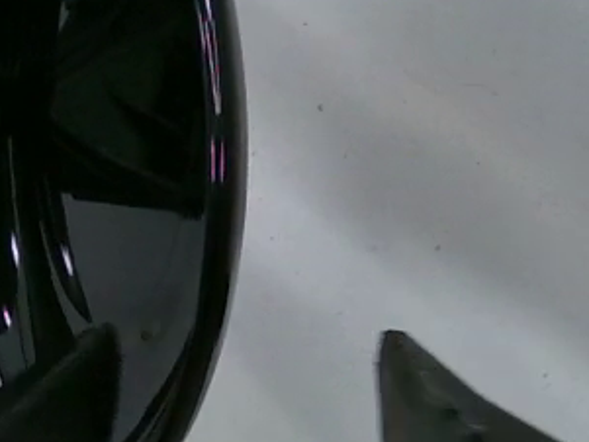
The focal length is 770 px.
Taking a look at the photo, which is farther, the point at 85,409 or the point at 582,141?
the point at 582,141

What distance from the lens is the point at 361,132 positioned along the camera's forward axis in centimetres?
36.2

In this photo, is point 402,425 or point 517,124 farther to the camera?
point 517,124

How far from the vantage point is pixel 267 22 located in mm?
408

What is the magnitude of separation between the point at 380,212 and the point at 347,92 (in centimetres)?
6.3

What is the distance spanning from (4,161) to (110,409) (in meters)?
0.108

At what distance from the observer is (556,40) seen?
1.037 feet

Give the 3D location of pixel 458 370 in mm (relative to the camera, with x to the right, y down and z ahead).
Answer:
(68, 62, 314)

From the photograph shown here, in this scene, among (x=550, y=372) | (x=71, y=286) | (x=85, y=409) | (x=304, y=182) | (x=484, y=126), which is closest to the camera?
(x=85, y=409)

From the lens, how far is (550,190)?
0.306 meters

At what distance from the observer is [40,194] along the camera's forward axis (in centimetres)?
21.1

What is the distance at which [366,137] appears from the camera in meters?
0.359

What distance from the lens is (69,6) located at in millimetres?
193

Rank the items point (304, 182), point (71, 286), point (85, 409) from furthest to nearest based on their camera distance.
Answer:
point (304, 182) > point (71, 286) > point (85, 409)

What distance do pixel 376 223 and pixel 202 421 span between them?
136 millimetres

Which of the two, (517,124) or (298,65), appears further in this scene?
(298,65)

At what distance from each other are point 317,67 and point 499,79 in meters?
0.095

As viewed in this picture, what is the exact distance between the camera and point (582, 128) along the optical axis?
0.304 metres

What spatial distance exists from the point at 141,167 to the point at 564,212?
0.188 meters

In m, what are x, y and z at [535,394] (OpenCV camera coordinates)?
(0.093, 0.067, 0.294)

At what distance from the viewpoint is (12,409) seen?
0.099 metres

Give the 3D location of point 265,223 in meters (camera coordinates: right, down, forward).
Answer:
(-0.015, 0.002, 0.384)

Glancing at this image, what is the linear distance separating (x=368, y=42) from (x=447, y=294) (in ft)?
0.420
